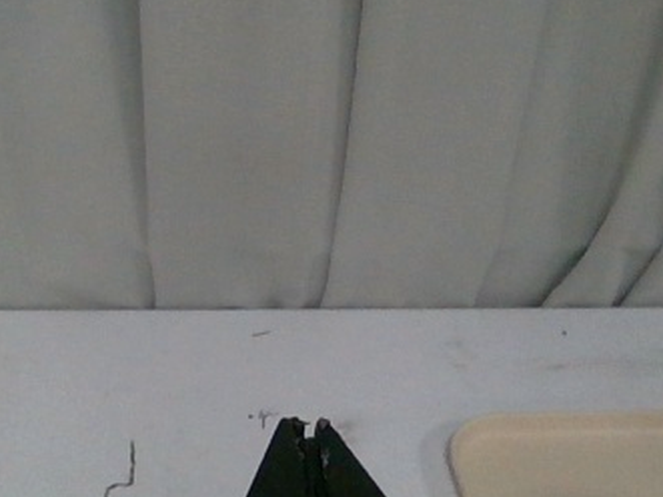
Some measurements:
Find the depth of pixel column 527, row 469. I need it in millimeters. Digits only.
467
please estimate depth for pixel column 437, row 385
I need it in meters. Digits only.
0.523
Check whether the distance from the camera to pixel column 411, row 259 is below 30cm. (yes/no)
No
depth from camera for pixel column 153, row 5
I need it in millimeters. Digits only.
415
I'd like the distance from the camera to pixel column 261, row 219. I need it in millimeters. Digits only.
518
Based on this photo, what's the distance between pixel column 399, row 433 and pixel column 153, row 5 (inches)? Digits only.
11.1
